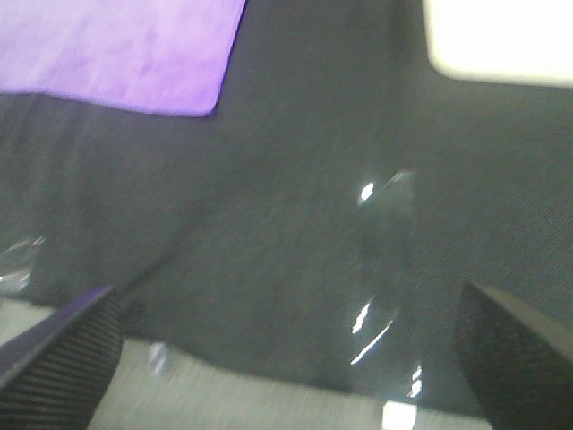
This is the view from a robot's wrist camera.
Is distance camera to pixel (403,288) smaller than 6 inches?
no
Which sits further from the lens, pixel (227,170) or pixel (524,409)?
pixel (227,170)
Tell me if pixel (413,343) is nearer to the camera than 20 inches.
yes
